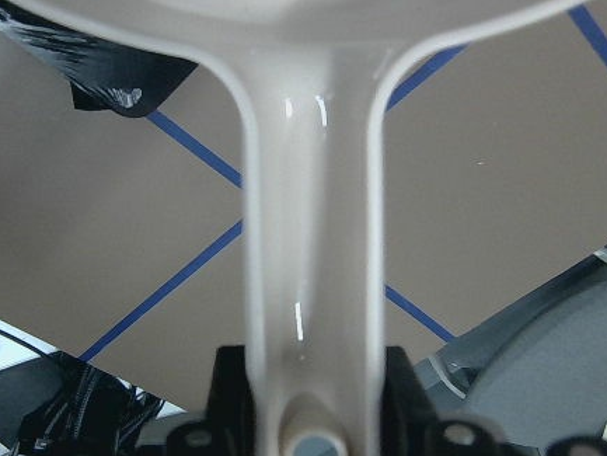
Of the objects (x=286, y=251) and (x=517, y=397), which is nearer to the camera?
(x=286, y=251)

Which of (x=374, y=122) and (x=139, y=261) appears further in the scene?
(x=139, y=261)

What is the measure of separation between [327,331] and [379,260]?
22 mm

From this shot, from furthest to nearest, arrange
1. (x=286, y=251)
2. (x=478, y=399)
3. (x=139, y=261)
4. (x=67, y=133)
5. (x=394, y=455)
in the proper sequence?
1. (x=478, y=399)
2. (x=139, y=261)
3. (x=67, y=133)
4. (x=286, y=251)
5. (x=394, y=455)

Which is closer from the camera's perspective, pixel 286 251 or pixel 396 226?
pixel 286 251

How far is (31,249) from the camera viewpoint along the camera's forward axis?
0.486 metres

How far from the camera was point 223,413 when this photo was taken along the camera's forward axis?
12.1cm

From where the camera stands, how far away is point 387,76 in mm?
152

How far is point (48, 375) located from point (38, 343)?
6.1 cm

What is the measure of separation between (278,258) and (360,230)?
2.1cm

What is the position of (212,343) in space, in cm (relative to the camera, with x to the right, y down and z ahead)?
(-8.0, 10.1, 57.2)

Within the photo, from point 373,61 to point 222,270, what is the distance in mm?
382

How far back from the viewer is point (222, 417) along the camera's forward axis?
11.8 cm

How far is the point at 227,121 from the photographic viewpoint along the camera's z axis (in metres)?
0.438

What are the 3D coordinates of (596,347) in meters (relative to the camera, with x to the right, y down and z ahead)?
(0.534, 0.218, 1.229)

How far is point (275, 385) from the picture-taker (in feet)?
0.504

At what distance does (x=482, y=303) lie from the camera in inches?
22.82

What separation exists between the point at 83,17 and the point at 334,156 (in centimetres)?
6.7

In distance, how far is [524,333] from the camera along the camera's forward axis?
121.3cm

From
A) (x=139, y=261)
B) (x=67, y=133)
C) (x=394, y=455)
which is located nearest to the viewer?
(x=394, y=455)

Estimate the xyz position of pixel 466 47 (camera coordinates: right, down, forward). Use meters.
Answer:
(0.104, -0.116, 0.427)

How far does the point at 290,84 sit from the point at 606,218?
1.467ft

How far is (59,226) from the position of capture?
1.562ft
